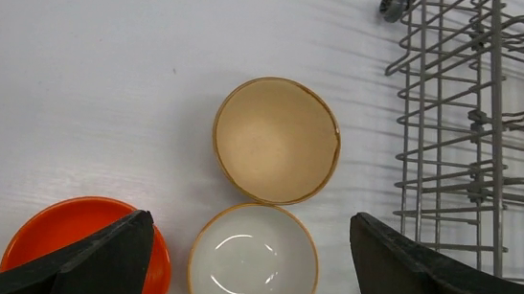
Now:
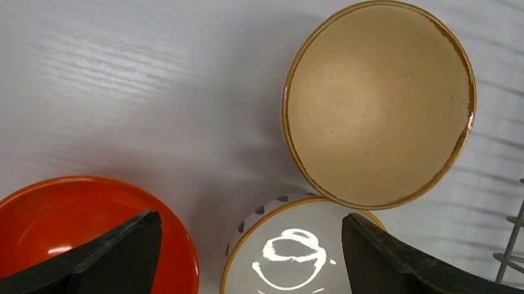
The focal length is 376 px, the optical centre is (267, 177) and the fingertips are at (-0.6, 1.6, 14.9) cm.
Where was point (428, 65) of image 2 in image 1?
[306, 113]
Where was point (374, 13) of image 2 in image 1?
[260, 86]
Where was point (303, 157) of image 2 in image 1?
[234, 177]
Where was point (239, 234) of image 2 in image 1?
[197, 233]
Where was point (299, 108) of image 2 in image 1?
[226, 149]
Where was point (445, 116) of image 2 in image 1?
[323, 142]
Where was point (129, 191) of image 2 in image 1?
[116, 205]
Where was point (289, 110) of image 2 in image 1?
[218, 149]
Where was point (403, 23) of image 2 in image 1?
[281, 91]
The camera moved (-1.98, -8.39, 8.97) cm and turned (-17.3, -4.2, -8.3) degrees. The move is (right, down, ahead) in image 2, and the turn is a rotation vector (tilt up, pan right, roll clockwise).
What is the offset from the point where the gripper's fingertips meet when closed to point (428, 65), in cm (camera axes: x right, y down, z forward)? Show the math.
Match in image 1: (306, 113)
Lens distortion: small
Corrected for the turn = (306, 113) rotated by (17.3, 4.2, 8.3) degrees = (359, -6)
Shift in y = -6 − 65 = -71 px
Pixels from centre = -6 − 177 = -183 px
Depth = (focal length × move down − pixels from centre × move ahead) / shift = (376 × (-8.39) − (-183) × 8.97) / (-71) = (-3154.64 − (-1641.51)) / (-71) = -1513.13 / (-71) = 21.3 cm
Right of the camera = (x − centre x) × depth / focal length = (428 − 267) × 21.3 / 376 = 9.1 cm
Down from the camera = (y − centre y) × depth / focal length = (65 − 177) × 21.3 / 376 = -6.3 cm
Offset = (right, down, depth) − fingertips = (9.1, -6.3, 21.3) − (-0.6, 1.6, 14.9) = (9.7, -7.9, 6.4) cm
Between the fingers? no
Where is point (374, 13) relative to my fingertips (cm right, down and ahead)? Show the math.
Match in image 1: (260, 86)
Lens distortion: small
Corrected for the turn = (260, 86) rotated by (17.3, 4.2, 8.3) degrees = (313, -46)
Shift in x = 313 − 374 = -61 px
Pixels from centre = 313 − 267 = 46 px
Depth = (focal length × move right − pixels from centre × move ahead) / shift = (376 × (-1.98) − 46 × 8.97) / (-61) = (-744.48 − 412.62) / (-61) = -1157.1 / (-61) = 19.0 cm
Right of the camera = (x − centre x) × depth / focal length = (374 − 267) × 19.0 / 376 = 5.4 cm
Down from the camera = (y − centre y) × depth / focal length = (13 − 177) × 19.0 / 376 = -8.3 cm
Offset = (right, down, depth) − fingertips = (5.4, -8.3, 19.0) − (-0.6, 1.6, 14.9) = (6.0, -9.9, 4.1) cm
Between the fingers? no
